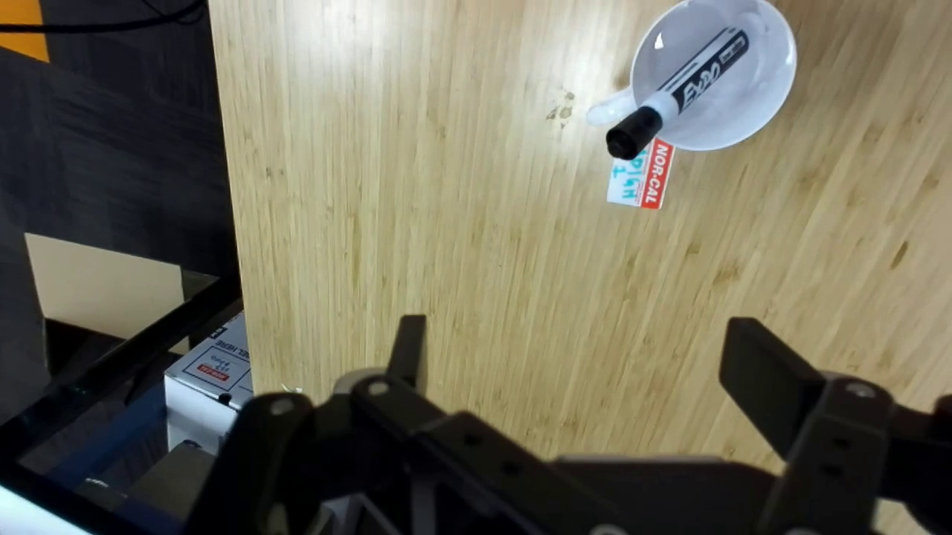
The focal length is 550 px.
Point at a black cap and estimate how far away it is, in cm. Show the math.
Location: (636, 131)
Edge pixels: (611, 155), (655, 110)
Size in pixels = sqrt((655 - 611)**2 + (155 - 110)**2) = 63 px
Real size ~ 2.9 cm
Depth = focal length * real size / size in pixels = 550 * 2.9 / 63 = 25.3 cm
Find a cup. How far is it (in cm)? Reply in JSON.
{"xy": [741, 101], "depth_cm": 26.3}
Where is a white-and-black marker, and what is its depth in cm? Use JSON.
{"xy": [689, 82], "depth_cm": 26.3}
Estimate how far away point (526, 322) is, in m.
0.46
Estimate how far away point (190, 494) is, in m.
0.80
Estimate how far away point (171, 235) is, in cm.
155.5
